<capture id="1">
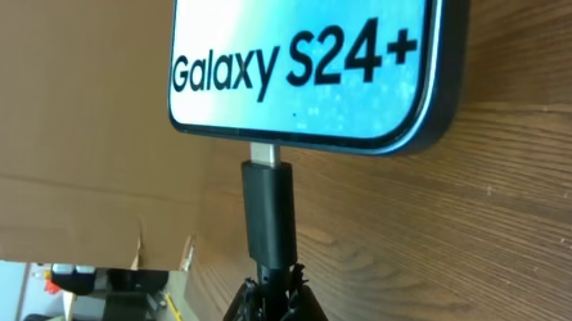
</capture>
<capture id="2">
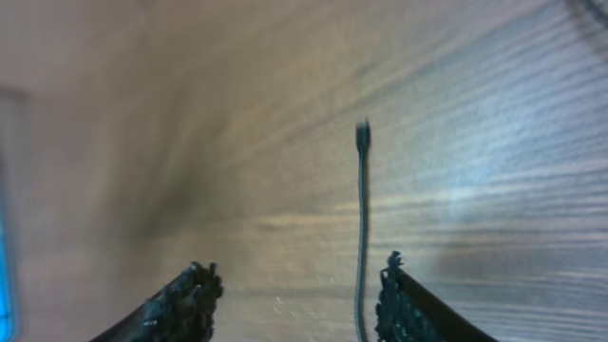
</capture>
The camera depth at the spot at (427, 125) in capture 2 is 25 cm.
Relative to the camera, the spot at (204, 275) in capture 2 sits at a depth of 8 cm.
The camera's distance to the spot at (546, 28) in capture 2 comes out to 21 cm.
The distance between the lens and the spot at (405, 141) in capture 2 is 26 cm.
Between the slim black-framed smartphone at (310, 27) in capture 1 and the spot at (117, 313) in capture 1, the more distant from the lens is the spot at (117, 313) in capture 1.
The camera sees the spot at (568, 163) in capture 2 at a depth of 20 cm.
